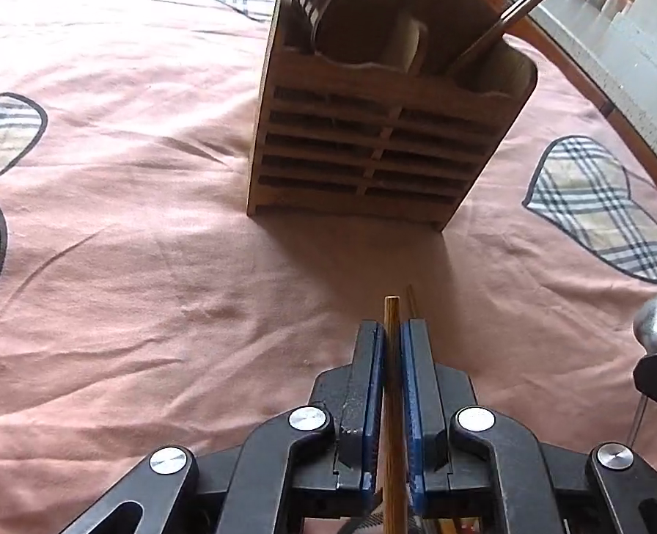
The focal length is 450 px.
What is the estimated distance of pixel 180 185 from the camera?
0.28 m

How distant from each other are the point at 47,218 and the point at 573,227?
0.40 meters

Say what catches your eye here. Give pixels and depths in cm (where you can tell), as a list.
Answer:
- wooden utensil holder [380,133]: 24.0 cm
- wooden chopstick [393,470]
- pink cloth [102,191]: 25.6 cm

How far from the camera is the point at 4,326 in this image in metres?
0.19

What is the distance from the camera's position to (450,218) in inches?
12.88

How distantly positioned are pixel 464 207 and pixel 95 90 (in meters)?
0.31

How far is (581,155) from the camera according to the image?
0.43 metres

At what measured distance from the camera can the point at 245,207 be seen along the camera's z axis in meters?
0.28

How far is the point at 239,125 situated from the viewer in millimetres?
321

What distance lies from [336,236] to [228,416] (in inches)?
5.25

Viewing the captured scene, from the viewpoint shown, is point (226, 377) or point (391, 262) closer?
point (226, 377)

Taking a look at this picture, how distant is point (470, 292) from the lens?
285 millimetres

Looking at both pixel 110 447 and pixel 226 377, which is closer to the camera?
pixel 110 447

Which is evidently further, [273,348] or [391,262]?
[391,262]

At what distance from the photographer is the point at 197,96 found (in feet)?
1.09

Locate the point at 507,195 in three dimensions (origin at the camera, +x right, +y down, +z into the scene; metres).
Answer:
(0.152, -0.059, 0.361)

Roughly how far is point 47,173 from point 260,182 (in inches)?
5.76

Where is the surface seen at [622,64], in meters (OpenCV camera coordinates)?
(0.493, -0.336, 0.590)
